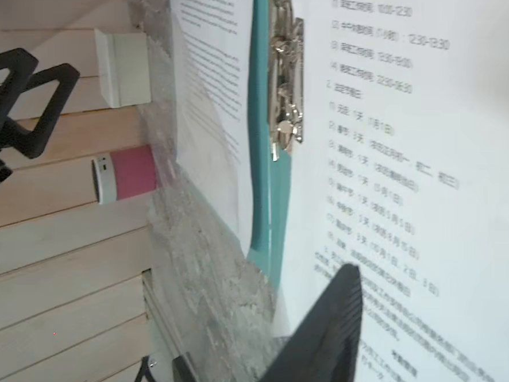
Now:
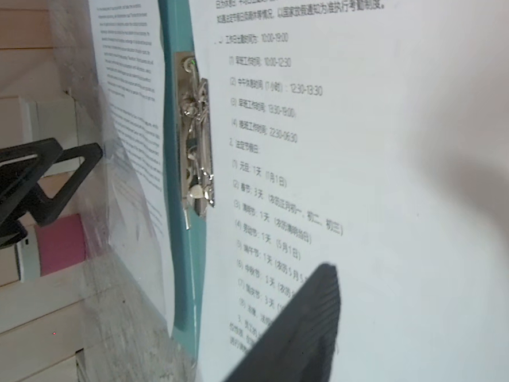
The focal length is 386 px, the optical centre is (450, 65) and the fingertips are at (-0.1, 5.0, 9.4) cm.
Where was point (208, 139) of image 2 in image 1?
[300, 78]
